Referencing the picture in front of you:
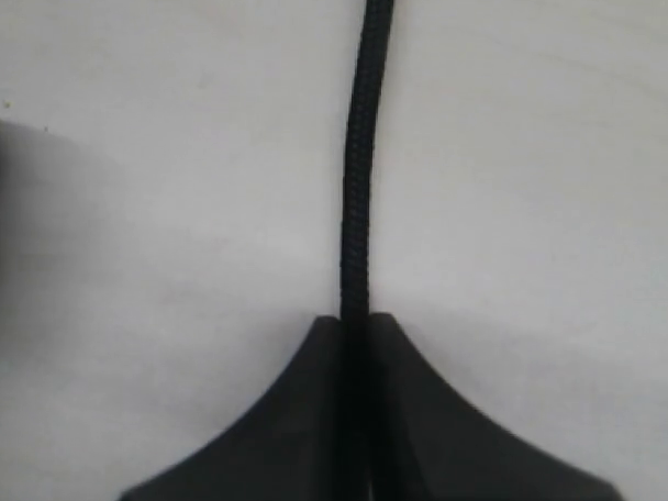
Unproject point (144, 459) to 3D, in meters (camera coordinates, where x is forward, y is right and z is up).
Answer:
(0.116, -0.040, -0.044)

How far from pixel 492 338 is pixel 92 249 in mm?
91

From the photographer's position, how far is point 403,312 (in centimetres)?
11.6

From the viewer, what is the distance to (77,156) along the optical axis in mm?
129

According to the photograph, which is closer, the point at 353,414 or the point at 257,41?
the point at 353,414

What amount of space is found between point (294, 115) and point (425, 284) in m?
0.05

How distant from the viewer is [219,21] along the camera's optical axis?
13.3 centimetres

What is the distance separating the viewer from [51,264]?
12.5cm

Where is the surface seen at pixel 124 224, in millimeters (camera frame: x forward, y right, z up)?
(126, -48, 6)

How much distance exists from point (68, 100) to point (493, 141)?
4.02 inches

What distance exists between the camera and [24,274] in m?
0.12

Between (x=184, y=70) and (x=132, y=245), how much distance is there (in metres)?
0.04

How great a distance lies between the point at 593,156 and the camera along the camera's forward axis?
124mm

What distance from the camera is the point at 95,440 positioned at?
118mm

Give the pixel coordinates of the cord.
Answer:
(358,165)

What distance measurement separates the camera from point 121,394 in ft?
0.39
